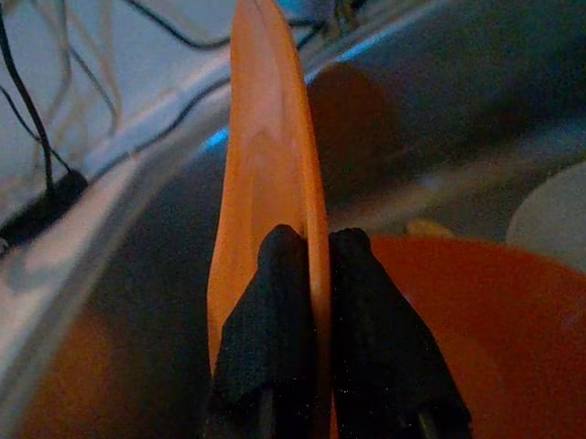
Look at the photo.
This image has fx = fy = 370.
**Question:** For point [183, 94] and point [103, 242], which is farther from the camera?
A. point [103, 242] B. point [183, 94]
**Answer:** B.

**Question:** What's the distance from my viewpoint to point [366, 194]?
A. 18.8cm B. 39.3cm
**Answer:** B.

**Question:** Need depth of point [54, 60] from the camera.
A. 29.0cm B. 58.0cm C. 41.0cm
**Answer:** C.

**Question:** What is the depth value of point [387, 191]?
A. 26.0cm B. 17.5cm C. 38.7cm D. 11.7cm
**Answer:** C.

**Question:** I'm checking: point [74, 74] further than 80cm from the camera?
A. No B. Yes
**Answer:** A.

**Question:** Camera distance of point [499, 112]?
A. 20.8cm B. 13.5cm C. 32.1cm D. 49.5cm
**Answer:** C.

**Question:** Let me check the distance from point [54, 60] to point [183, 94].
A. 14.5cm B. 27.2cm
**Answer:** A.

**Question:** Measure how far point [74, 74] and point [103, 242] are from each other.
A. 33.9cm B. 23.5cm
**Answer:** B.

